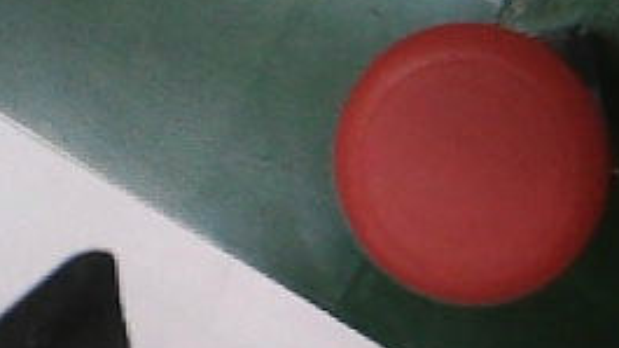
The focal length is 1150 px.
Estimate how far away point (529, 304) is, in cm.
22.6
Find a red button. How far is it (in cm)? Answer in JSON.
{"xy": [475, 164], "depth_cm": 12.0}
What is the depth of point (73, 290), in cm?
10.2
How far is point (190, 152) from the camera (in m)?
0.23
